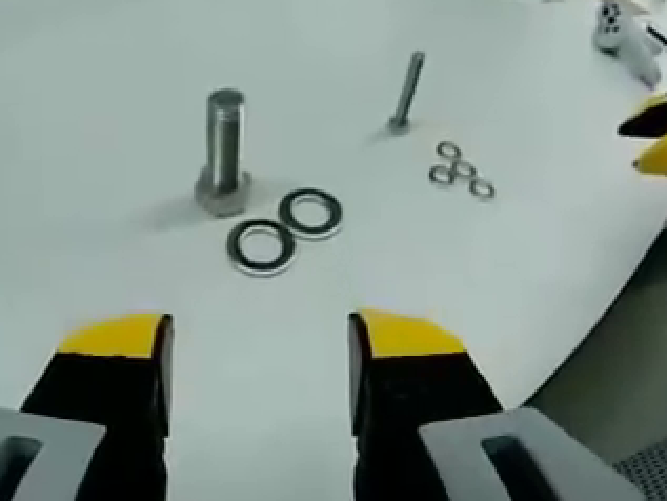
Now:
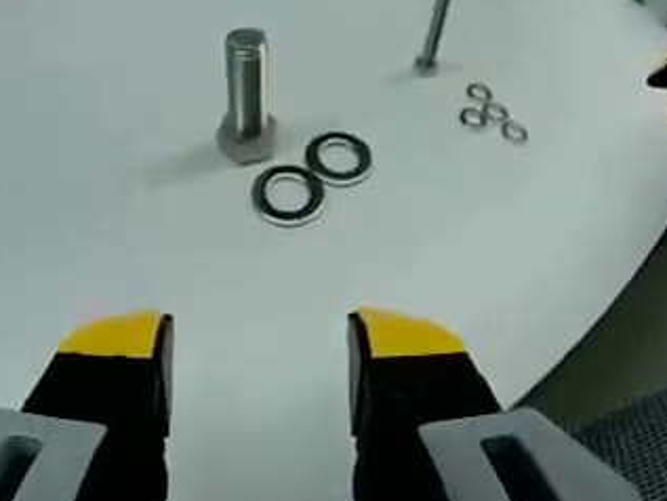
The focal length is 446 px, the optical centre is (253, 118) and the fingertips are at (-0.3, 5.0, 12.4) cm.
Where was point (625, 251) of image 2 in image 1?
[590, 300]
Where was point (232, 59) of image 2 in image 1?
[212, 119]
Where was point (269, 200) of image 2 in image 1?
[243, 251]
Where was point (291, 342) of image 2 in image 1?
[266, 382]
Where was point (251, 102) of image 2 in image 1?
[229, 159]
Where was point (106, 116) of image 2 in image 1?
[87, 164]
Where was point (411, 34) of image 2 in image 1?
[385, 95]
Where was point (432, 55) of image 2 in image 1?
[404, 115]
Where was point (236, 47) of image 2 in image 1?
[216, 107]
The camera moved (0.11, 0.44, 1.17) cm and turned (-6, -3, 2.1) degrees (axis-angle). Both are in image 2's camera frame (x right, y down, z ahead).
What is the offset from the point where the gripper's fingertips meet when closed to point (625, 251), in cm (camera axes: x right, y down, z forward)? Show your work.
Same point in image 1: (590, 300)
Lens distortion: too large to triangulate
Depth by eye ≈ 17.8 cm
Right of the camera ≈ 21.2 cm
Down from the camera ≈ 7.5 cm
Offset = (right, down, depth) − fingertips = (21.2, 7.5, 17.8) − (-0.3, 5.0, 12.4) = (21.5, 2.5, 5.4) cm
Between the fingers? no
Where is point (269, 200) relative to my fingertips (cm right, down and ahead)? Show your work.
Same point in image 1: (243, 251)
Lens distortion: small
Without the rotation = (243, 251) rotated by (6, 3, -2.1) degrees = (270, 201)
Shift in x = 270 − 269 = 1 px, too small to triangulate
Depth by eye ≈ 21.6 cm
Right of the camera = (x − centre x) × depth / focal length = (269 − 253) × 21.6 / 446 = 0.8 cm
Down from the camera = (y − centre y) × depth / focal length = (200 − 118) × 21.6 / 446 = 4.0 cm
Offset = (right, down, depth) − fingertips = (0.8, 4.0, 21.6) − (-0.3, 5.0, 12.4) = (1.1, -1.0, 9.2) cm
Between the fingers? no
